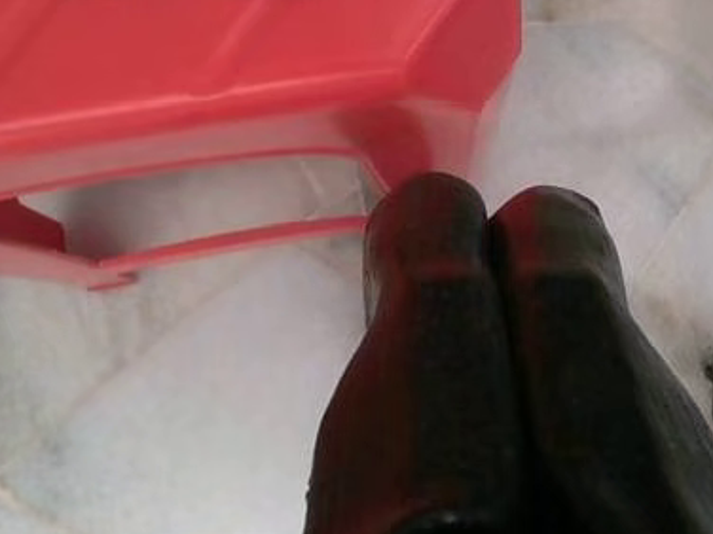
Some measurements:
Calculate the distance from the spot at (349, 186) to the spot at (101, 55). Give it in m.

About 0.448 meters.

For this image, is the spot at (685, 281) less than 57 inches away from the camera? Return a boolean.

True

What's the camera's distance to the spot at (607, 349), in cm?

About 6.3 centimeters.

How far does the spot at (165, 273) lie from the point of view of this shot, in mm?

About 652 millimeters.

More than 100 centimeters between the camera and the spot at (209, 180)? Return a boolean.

False

